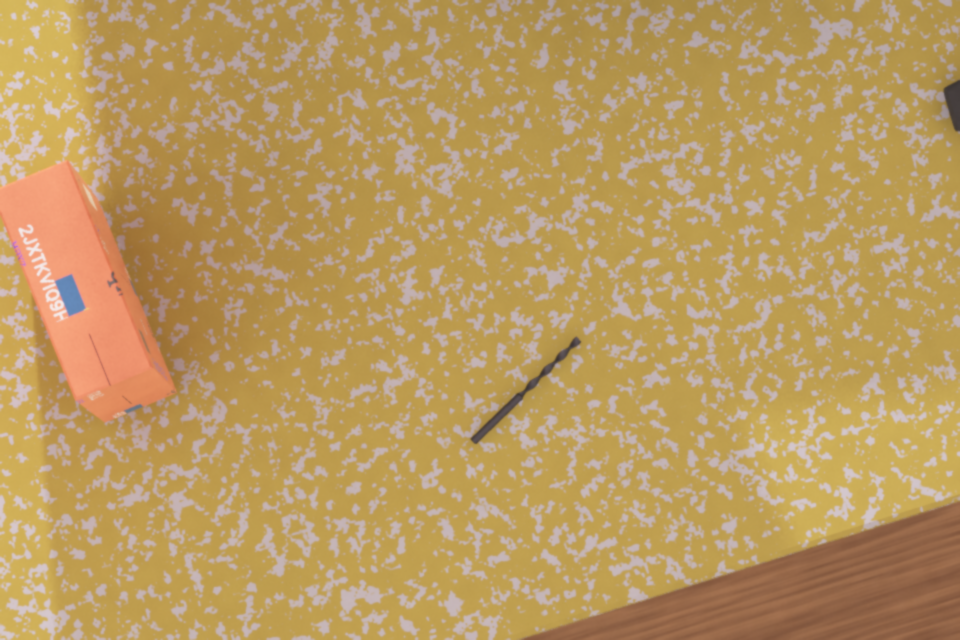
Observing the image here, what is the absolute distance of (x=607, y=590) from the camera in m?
1.100

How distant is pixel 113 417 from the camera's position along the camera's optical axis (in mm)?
1103

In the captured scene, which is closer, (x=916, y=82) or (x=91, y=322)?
(x=91, y=322)

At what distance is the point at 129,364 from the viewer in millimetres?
1027

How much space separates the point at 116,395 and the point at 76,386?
30mm

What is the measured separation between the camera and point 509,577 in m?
1.100

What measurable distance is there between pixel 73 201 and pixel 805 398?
0.905ft

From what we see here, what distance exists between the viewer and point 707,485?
110.4cm

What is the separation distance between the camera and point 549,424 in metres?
1.107

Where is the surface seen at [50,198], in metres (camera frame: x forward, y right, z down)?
(1.034, -0.146, -0.041)

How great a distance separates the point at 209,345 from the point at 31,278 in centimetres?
9.9

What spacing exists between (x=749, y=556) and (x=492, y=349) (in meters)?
0.120

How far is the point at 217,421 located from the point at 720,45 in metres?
0.231

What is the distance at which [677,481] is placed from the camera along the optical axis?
110.5 cm

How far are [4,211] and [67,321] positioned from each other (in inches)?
1.72

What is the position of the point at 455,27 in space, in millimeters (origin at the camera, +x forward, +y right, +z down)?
(1126, -9, -108)

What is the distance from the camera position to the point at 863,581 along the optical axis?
2018 mm

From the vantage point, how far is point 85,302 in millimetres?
1030

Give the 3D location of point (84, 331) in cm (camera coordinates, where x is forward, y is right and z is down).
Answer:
(102.9, -13.4, 0.4)

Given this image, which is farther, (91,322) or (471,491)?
(471,491)

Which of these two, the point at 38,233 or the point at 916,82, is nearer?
the point at 38,233
